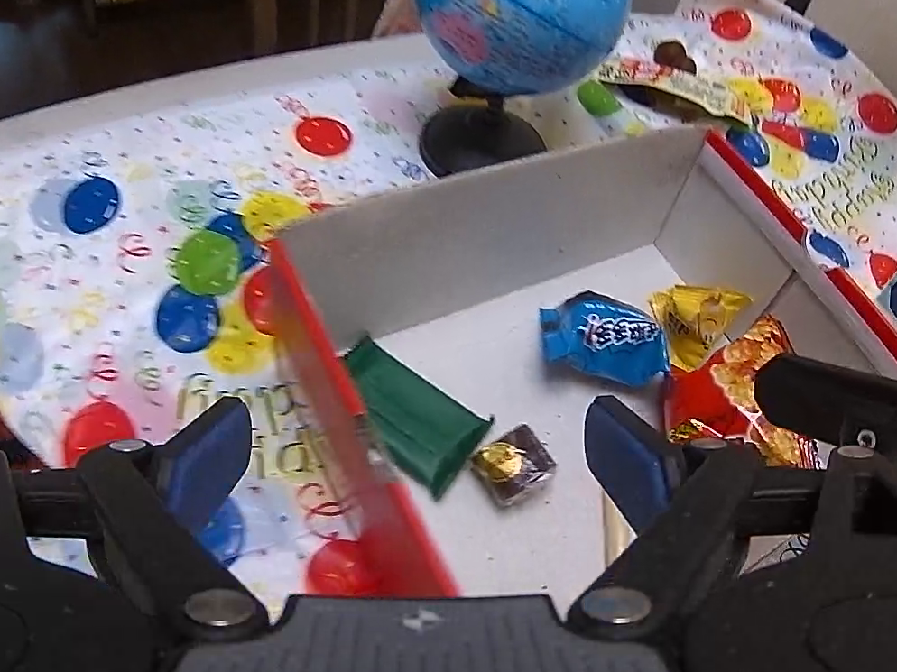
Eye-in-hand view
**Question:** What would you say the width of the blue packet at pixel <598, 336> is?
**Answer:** 0.047 metres

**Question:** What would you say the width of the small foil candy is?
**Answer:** 0.036 metres

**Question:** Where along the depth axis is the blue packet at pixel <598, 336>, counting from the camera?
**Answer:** 0.357 metres

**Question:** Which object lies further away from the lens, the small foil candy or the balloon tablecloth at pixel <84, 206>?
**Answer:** the balloon tablecloth

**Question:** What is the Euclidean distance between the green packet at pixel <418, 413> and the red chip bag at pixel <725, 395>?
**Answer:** 0.158 metres

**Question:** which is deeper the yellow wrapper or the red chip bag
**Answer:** the yellow wrapper

